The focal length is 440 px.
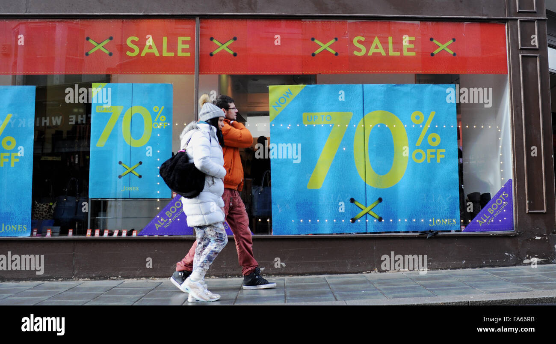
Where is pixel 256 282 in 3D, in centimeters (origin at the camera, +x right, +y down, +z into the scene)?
(-24, 124, 498)

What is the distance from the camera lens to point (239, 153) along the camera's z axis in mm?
5461

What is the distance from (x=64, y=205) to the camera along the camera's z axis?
5980 mm

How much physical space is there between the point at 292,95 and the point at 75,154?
120 inches

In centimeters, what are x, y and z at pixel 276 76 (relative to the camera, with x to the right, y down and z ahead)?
(-2, -132, 614)

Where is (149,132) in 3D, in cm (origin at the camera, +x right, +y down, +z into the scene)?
(-173, -53, 599)

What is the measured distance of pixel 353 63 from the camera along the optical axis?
6176 mm

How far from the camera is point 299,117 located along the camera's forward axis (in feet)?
20.0

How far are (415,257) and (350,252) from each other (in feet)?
2.89

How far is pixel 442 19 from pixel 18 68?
5.91m

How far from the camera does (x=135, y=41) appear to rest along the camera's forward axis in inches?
240

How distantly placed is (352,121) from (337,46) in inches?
41.7

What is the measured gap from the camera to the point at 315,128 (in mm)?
6078

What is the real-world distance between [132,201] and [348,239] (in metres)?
2.92

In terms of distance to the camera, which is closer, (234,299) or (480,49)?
(234,299)

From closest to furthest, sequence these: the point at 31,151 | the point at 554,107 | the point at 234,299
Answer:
the point at 234,299 → the point at 31,151 → the point at 554,107

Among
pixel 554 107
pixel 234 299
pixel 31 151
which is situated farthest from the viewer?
pixel 554 107

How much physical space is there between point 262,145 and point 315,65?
1.32 metres

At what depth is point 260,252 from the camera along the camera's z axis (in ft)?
19.1

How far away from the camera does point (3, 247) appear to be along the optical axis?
5.79 metres

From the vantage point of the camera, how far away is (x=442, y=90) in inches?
245

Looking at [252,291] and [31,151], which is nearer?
[252,291]
